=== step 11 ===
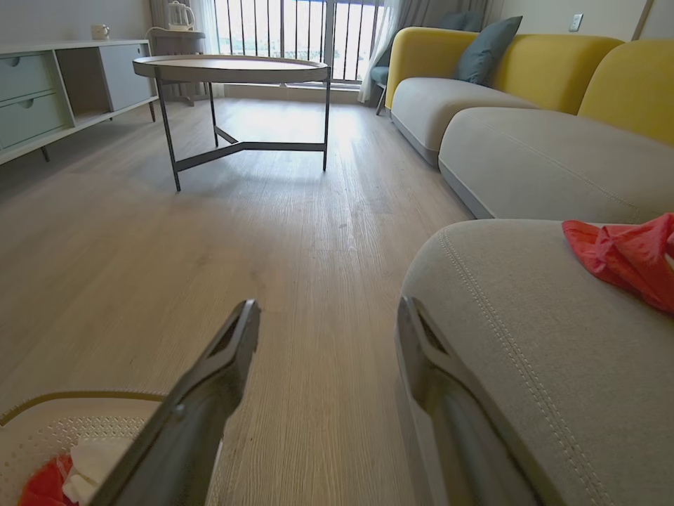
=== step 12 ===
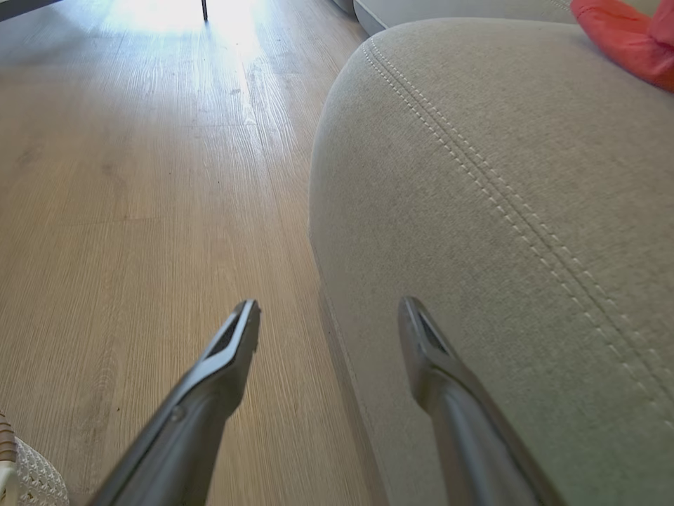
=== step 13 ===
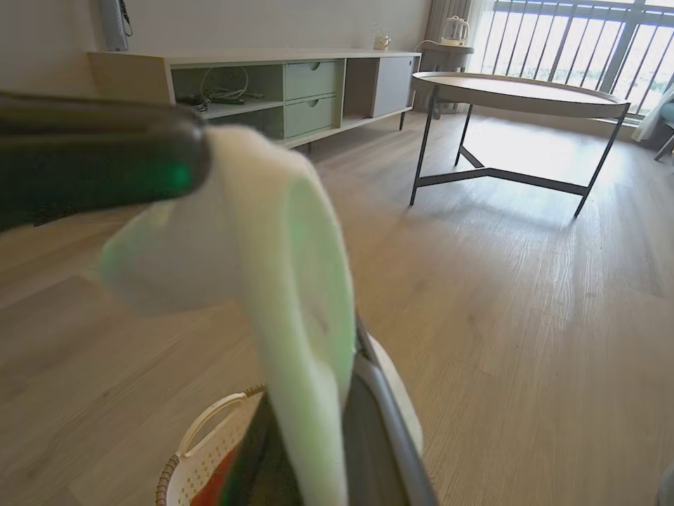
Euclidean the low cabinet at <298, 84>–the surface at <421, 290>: 4 feet
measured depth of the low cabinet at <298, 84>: 5 feet
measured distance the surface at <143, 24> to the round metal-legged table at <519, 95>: 4 feet
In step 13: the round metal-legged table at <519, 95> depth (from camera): 4 feet
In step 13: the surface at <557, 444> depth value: 2 feet
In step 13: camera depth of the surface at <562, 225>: 5 feet
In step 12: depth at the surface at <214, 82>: 3 feet
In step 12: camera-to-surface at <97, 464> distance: 1 foot
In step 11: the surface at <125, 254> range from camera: 3 feet
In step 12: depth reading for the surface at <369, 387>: 1 foot
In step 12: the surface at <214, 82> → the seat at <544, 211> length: 3 feet
